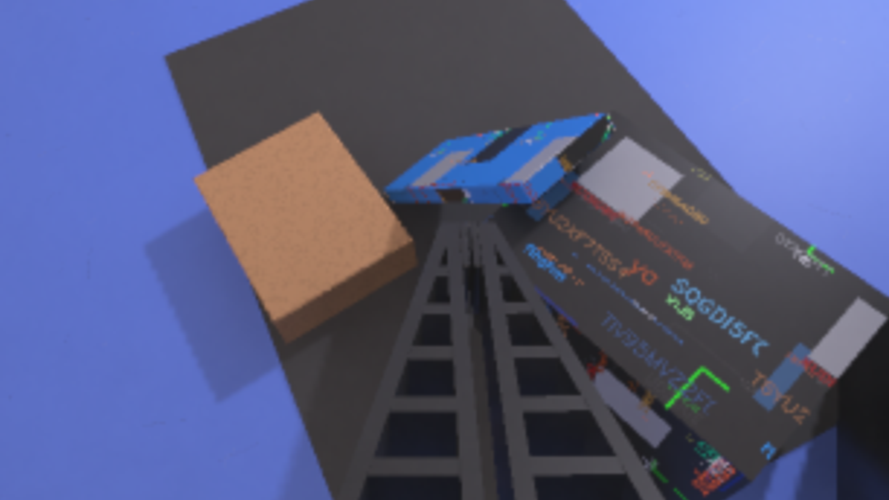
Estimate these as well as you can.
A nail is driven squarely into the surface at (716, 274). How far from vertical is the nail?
0°.
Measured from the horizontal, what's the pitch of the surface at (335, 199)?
0°.
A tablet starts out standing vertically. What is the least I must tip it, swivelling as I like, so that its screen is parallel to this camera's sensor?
62°.
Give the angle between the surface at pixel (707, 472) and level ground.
90°.
